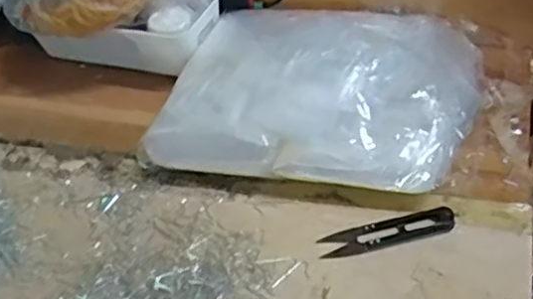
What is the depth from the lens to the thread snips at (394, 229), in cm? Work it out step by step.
Edges: (321, 256), (455, 222)
Actual size across the line of sight ≈ 10.4 cm
Size in pixels = √((455 − 321)² + (256 − 222)²) = 138 px
Focal length ≈ 650 px
Distance from the camera = focal length × actual size / size in pixels = 650 × 10.4 / 138 = 49.0 cm
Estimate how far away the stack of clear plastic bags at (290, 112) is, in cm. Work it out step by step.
Edges: (176, 79), (478, 110)
Actual size across the line of sight ≈ 27.5 cm
Size in pixels = √((478 − 176)² + (110 − 79)²) = 304 px
Distance from the camera = focal length × actual size / size in pixels = 650 × 27.5 / 304 = 58.8 cm
